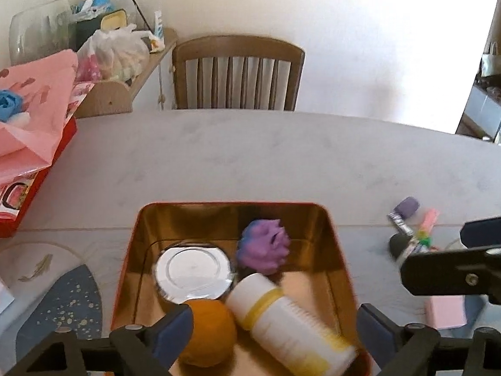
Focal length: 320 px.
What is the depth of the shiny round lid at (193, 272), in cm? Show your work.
True size ~ 7.0 cm
Endpoints: (154, 278), (231, 268)
Apparent size = sqrt((231 - 154)**2 + (278 - 268)**2) = 78 px
Depth = focal length * true size / apparent size = 320 * 7.0 / 78 = 28.7 cm
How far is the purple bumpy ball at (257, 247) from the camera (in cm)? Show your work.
True size ~ 4.6 cm
Endpoints: (237, 247), (288, 247)
Apparent size = 288 - 237 = 51 px
Depth = focal length * true size / apparent size = 320 * 4.6 / 51 = 28.9 cm
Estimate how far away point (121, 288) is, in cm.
22.6
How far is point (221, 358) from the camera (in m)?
0.23
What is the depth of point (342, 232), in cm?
38.0
